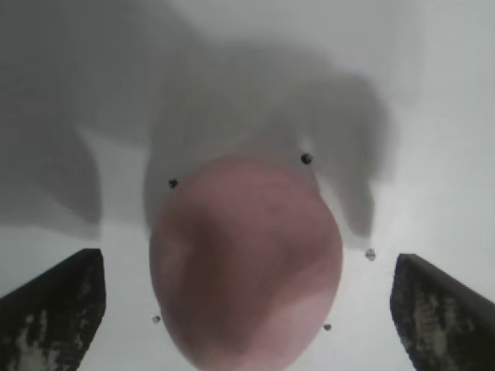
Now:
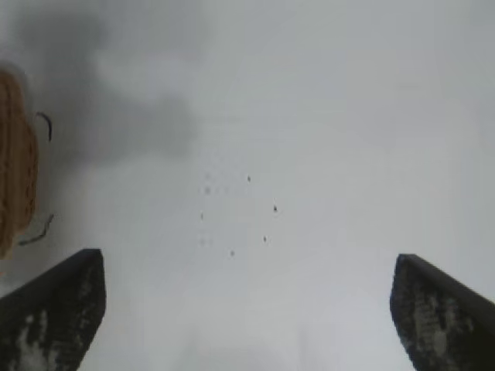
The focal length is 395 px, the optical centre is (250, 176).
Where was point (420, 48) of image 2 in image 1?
out of view
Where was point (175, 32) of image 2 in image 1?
out of view
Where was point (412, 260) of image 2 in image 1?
on the gripper
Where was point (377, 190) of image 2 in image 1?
out of view
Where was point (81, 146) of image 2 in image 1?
out of view
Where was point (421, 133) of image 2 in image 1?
out of view
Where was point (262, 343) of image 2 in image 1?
out of view
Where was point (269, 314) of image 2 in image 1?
out of view
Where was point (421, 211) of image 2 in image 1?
out of view
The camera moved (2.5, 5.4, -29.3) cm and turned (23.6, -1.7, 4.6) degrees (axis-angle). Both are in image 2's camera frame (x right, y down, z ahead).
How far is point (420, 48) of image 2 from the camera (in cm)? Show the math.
Match in image 1: out of view, so can't triangulate
Depth ≈ 43.2 cm
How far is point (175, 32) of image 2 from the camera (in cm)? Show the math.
Match in image 1: out of view, so can't triangulate
Depth ≈ 43.9 cm
